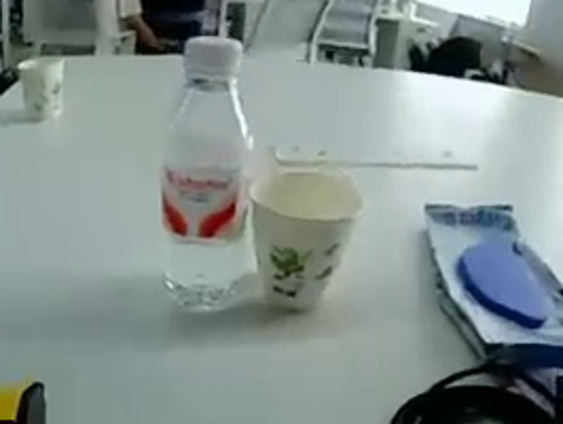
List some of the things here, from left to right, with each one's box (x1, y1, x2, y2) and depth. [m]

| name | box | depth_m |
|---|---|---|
| white paper cup | [17, 57, 66, 119] | 0.548 |
| clear plastic water bottle | [161, 36, 252, 310] | 0.250 |
| white paper cup | [252, 172, 362, 310] | 0.270 |
| blue oval object | [457, 235, 552, 329] | 0.351 |

